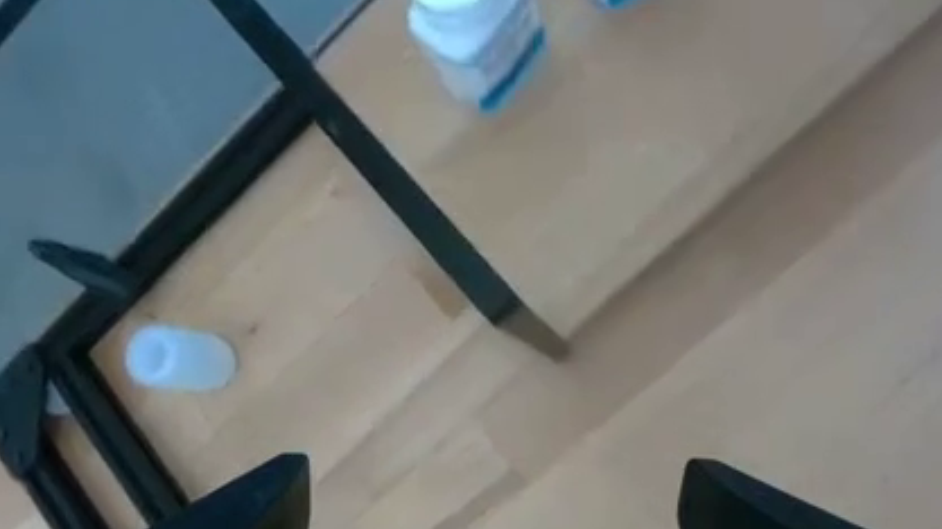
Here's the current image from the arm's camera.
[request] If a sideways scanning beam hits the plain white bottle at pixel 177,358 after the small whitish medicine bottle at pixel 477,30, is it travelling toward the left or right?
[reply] Left.
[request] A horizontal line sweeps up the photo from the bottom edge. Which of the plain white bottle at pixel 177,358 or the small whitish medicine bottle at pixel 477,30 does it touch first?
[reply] The plain white bottle.
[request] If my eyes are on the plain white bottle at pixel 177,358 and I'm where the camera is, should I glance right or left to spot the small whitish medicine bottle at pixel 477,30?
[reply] Right.
